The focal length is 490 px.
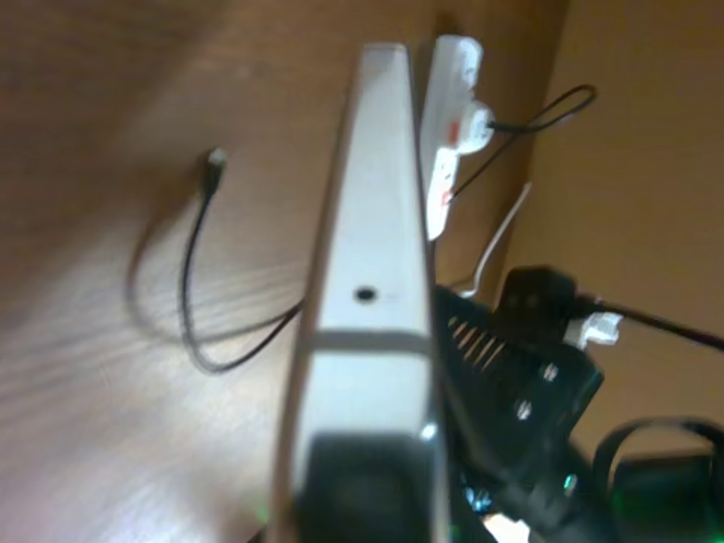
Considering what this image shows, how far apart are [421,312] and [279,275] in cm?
32.4

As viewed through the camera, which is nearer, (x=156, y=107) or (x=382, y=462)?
(x=382, y=462)

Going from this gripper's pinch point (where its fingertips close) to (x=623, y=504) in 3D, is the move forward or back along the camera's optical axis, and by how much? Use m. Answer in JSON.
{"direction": "forward", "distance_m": 0.145}

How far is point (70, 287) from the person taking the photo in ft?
0.862

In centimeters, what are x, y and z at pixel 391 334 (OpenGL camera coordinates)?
(0.5, -1.0, -7.5)

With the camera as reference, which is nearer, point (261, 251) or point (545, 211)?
point (261, 251)

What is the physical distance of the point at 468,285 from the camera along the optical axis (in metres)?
0.770

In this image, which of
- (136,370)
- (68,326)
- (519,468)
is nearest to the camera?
(519,468)

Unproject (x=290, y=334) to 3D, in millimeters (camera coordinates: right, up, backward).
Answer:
(-62, -54, -429)

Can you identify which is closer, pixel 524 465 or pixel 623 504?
pixel 524 465

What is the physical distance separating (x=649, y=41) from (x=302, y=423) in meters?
0.855

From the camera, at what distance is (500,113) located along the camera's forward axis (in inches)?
25.84

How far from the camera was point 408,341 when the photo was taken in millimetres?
74

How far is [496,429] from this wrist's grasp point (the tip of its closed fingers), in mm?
119

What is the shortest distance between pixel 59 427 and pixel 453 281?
0.527m

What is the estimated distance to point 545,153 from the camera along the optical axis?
0.828 meters

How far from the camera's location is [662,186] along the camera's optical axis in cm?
72.0

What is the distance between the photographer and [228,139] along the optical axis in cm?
31.4

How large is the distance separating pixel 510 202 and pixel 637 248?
213 millimetres

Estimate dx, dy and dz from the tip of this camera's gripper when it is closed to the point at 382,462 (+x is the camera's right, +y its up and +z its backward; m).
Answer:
(-0.002, 0.010, 0.034)

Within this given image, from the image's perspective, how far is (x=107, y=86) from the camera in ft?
0.807

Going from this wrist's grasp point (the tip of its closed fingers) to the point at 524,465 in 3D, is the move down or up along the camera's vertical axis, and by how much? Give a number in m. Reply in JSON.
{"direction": "down", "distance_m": 0.044}

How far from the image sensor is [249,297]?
375 mm

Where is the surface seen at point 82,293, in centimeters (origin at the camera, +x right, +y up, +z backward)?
(-14.9, -1.2, -26.9)

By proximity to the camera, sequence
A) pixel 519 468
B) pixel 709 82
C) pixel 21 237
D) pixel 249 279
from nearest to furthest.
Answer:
pixel 519 468 < pixel 21 237 < pixel 249 279 < pixel 709 82

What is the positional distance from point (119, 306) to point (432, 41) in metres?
0.366

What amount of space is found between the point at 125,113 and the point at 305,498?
253 millimetres
